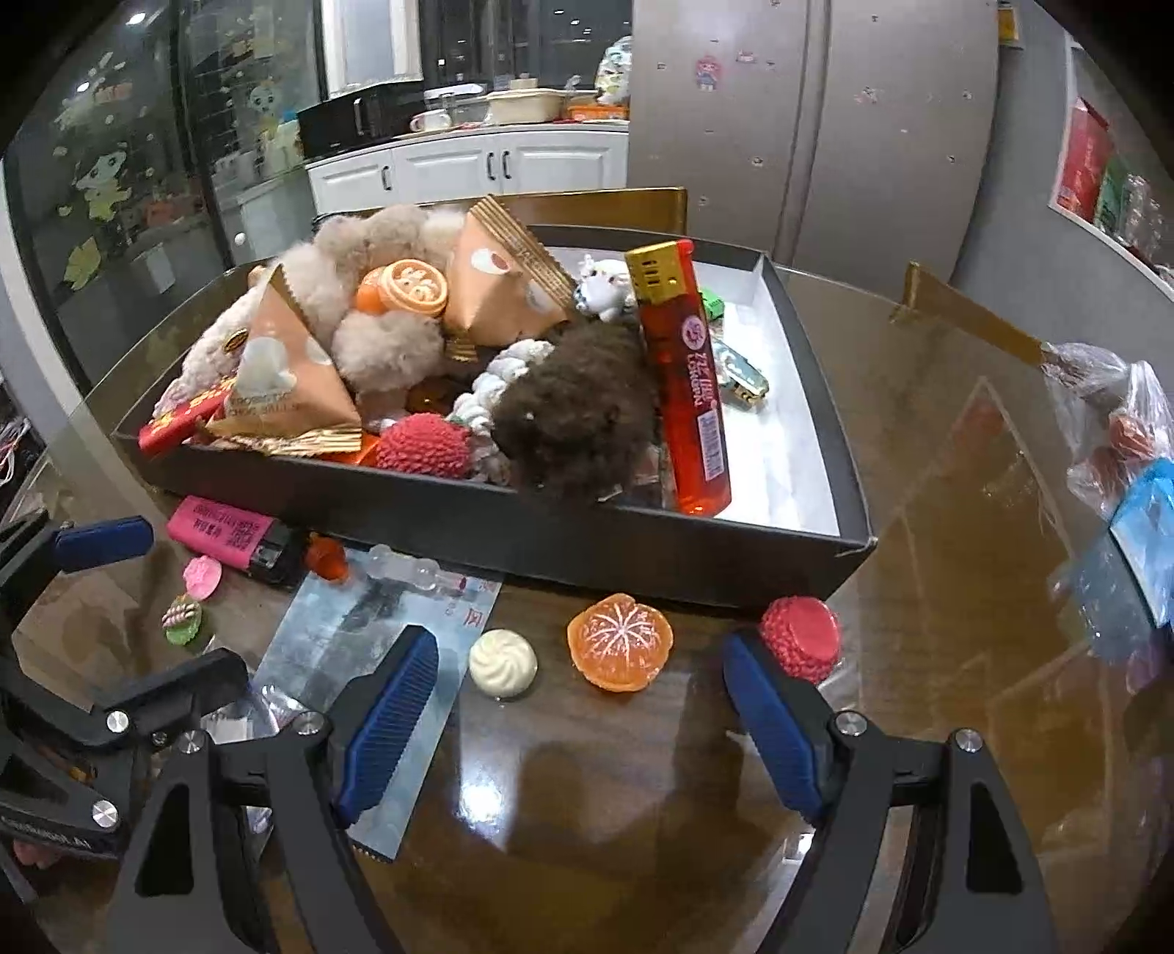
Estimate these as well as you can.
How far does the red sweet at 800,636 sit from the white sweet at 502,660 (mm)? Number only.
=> 77
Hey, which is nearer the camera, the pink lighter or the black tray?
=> black tray
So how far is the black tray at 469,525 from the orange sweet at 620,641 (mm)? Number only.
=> 49
